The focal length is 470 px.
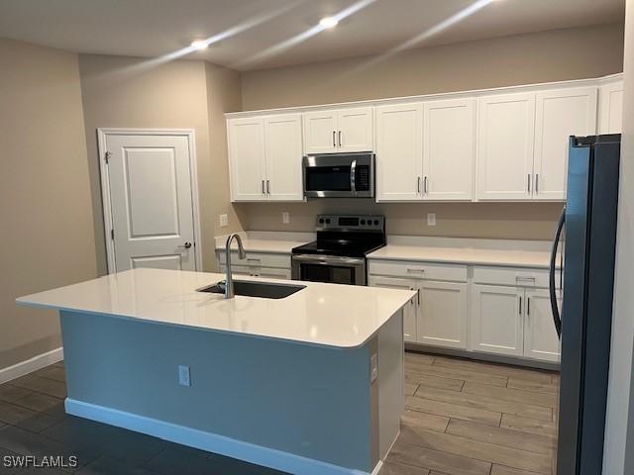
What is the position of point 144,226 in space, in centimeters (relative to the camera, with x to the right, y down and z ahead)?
(-167, -11, 456)

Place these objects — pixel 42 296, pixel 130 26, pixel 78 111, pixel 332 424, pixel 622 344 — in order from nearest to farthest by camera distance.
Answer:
pixel 622 344 < pixel 332 424 < pixel 42 296 < pixel 130 26 < pixel 78 111

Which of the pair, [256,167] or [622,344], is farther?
[256,167]

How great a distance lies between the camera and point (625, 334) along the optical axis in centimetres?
138

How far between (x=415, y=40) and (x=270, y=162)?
68.9 inches

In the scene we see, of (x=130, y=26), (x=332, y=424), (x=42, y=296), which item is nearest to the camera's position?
(x=332, y=424)

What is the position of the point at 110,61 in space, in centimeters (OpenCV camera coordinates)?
(-187, -160, 429)

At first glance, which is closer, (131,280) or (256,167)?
(131,280)

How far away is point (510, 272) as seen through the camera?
3615mm

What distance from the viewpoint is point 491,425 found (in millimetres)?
2920

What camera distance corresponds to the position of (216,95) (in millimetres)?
4789

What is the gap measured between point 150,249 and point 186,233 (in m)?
0.38

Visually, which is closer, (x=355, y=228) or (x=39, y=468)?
(x=39, y=468)

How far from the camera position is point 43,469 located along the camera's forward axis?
256 centimetres

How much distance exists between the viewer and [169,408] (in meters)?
2.79

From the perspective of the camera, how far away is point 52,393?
138 inches

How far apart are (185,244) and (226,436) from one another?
96.4 inches

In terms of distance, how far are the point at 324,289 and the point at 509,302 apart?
1.66 m

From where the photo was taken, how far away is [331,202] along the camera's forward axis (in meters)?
4.84

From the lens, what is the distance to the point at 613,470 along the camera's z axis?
5.05 ft

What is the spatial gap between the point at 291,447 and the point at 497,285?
2.08 m

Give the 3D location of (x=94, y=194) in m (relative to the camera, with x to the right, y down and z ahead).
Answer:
(-2.04, -0.39, 4.33)

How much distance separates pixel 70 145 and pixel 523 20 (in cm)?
385
